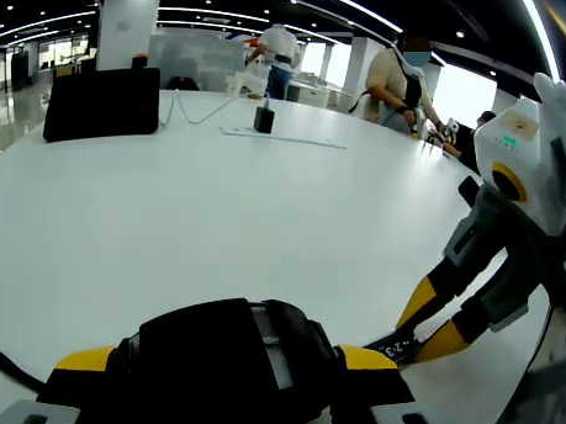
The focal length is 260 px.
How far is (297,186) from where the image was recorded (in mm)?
373

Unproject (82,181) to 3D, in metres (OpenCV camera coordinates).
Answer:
(-0.247, -0.043, 0.255)

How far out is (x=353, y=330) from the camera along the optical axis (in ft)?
0.609

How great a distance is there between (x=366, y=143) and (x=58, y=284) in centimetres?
82.5

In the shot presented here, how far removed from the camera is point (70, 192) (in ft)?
0.763

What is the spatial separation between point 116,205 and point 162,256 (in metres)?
0.097

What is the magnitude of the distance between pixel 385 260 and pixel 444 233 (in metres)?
0.201

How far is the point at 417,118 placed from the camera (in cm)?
134.7

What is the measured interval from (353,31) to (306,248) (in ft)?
21.931

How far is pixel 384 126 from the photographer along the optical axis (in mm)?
1459

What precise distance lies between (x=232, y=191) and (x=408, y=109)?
4.762 feet

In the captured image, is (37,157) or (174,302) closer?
(174,302)

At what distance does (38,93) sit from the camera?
2780 millimetres

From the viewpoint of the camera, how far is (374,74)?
1.438m

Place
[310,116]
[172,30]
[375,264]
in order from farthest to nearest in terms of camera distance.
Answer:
1. [172,30]
2. [310,116]
3. [375,264]

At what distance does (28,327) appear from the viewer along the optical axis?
100 mm

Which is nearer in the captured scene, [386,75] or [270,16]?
[386,75]

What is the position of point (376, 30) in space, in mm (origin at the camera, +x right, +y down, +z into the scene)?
(2285, -4004, 4523)

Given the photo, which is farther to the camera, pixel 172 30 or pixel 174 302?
pixel 172 30

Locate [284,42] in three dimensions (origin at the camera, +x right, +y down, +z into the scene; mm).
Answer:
(100, -1873, 2467)

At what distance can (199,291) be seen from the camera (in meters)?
0.180

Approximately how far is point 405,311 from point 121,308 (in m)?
0.215

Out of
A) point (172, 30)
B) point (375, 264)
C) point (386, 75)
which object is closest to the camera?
point (375, 264)
